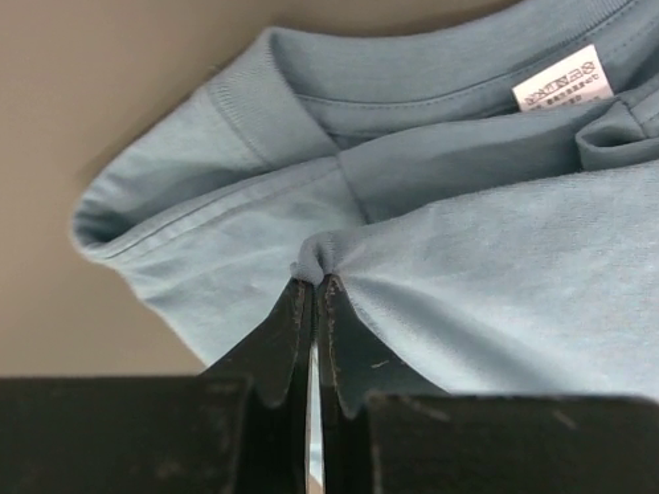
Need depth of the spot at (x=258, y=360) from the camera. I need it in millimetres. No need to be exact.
86 mm
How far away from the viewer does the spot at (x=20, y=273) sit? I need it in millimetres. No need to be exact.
183 mm
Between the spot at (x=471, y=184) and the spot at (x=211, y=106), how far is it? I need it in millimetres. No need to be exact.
82 mm
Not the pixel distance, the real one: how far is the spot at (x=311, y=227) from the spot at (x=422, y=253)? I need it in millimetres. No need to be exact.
36 mm
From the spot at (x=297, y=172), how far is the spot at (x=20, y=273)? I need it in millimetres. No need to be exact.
111 mm
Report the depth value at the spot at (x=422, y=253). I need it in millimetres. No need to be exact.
155 mm
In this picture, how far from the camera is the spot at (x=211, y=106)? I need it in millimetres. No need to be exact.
145 mm
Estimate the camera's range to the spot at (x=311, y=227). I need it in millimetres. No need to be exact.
166 mm
